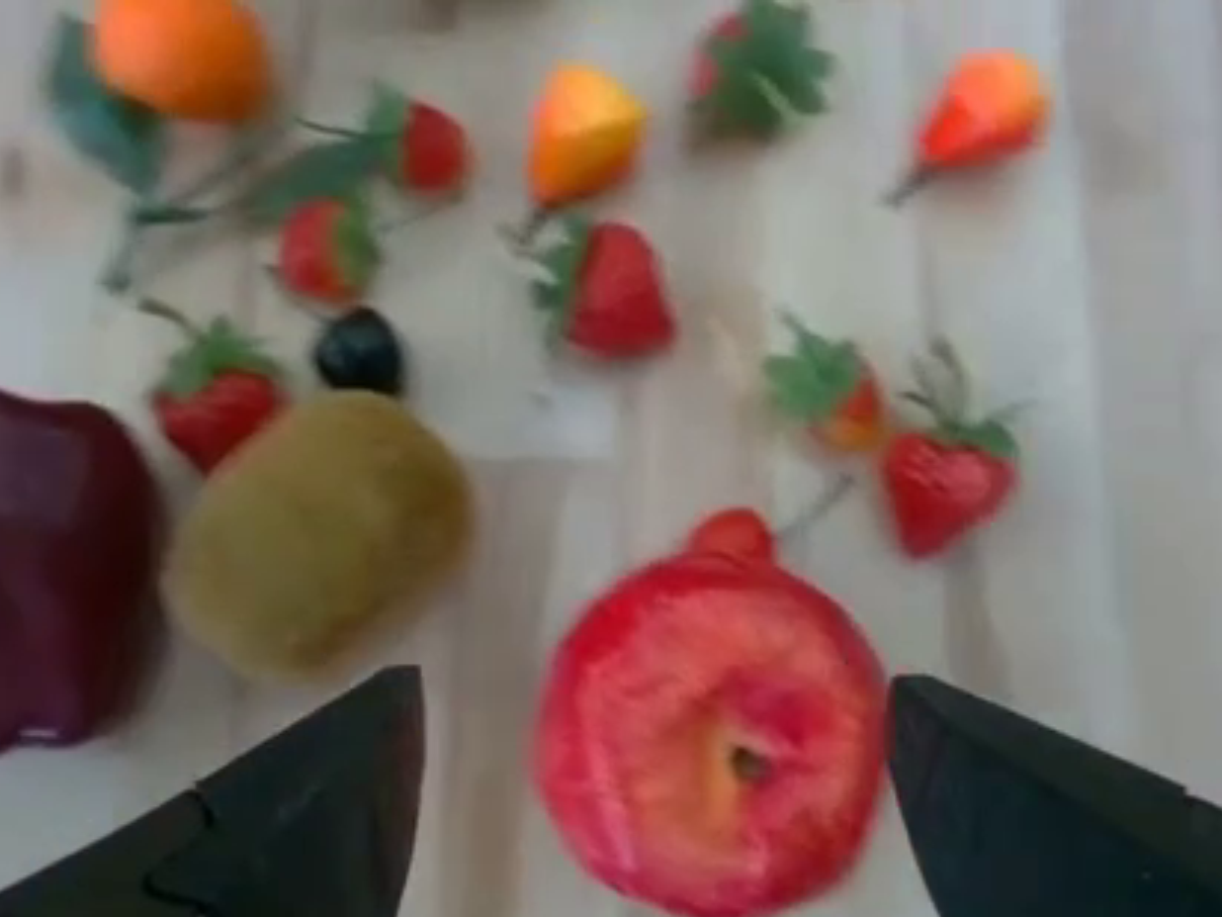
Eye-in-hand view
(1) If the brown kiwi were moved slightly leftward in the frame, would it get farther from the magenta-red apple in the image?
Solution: Yes
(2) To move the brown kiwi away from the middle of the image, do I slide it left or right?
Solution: Left
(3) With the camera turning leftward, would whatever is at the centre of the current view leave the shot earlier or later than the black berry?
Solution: Earlier
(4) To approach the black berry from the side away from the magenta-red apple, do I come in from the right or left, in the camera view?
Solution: Left
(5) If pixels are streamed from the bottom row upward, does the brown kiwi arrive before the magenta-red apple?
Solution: No
